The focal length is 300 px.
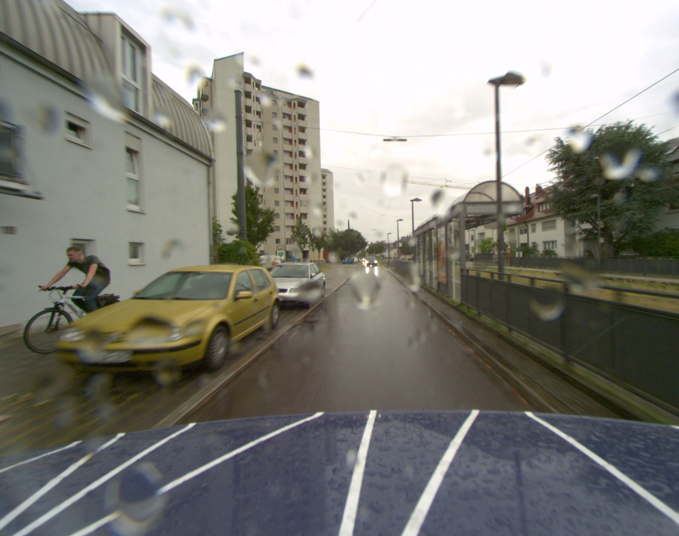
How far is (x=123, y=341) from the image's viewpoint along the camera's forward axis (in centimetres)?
385

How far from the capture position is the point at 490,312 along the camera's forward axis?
5224 millimetres

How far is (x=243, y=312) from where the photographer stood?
5.38 metres

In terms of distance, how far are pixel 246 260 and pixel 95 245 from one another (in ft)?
26.7

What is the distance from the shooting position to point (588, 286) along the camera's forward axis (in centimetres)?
1239

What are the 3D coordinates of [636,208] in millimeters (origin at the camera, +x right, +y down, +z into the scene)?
(22089, -4458, 19957)

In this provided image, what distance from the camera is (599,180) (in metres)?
21.5

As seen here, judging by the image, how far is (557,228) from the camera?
122 feet

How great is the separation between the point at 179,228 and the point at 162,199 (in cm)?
120

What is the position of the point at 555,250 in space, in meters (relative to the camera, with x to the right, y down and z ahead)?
(28.76, -2.32, 37.07)

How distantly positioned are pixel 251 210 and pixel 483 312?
18.3 m

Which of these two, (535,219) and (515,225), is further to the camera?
(515,225)

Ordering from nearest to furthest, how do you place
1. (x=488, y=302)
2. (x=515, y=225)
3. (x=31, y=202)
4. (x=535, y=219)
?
1. (x=488, y=302)
2. (x=31, y=202)
3. (x=535, y=219)
4. (x=515, y=225)

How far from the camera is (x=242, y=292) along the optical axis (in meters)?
6.15

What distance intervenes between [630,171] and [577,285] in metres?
14.1

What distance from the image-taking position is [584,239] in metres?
26.6

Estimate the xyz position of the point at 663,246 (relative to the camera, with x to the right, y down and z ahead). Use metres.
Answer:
(24.65, -1.63, 20.24)

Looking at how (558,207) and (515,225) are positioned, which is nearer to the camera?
(558,207)

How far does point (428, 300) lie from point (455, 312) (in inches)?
97.7

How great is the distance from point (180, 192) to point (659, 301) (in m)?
16.5

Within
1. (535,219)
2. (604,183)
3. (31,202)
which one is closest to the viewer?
(31,202)

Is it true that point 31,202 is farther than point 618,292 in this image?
No

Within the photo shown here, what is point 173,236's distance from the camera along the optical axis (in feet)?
37.0
